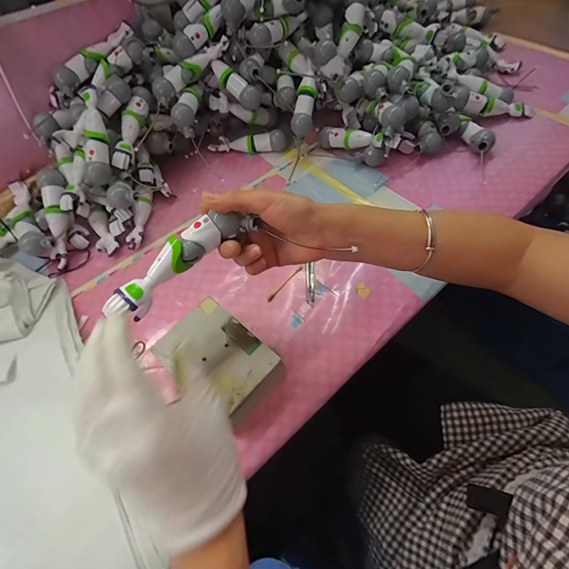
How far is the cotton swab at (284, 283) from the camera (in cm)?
46.5
